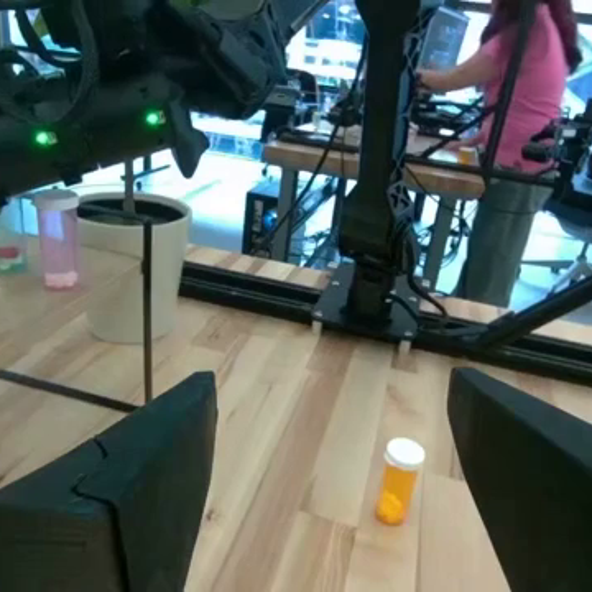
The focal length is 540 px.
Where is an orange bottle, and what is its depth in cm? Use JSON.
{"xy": [403, 479], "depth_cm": 37.3}
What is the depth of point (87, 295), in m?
0.35
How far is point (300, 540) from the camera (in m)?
0.37
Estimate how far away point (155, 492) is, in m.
0.07
